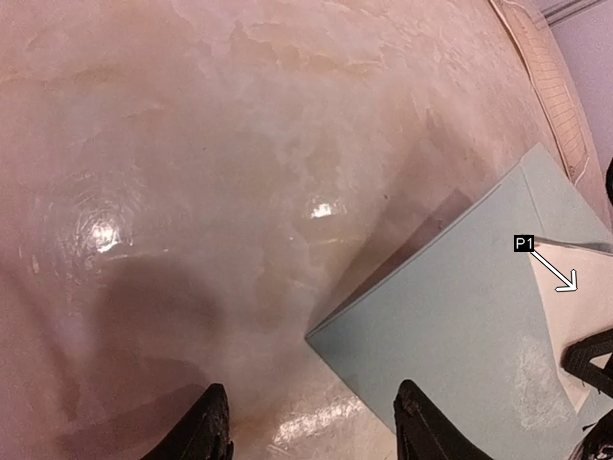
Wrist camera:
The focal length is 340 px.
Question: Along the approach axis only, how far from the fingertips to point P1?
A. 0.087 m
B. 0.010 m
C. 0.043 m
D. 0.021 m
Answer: C. 0.043 m

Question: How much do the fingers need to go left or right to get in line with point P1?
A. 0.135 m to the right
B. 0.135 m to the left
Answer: A. 0.135 m to the right

